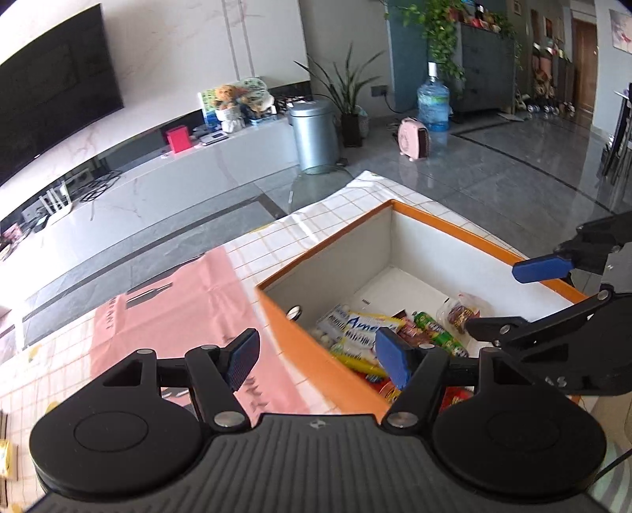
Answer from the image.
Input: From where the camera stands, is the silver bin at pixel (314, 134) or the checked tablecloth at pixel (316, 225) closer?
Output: checked tablecloth
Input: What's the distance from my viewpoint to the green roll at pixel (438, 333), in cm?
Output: 31.6
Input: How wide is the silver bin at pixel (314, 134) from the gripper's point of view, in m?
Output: 0.243
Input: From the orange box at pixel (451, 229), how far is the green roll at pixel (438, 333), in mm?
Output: 123
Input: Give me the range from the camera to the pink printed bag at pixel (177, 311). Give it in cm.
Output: 42.0
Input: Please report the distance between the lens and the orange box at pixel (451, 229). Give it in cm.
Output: 31.9
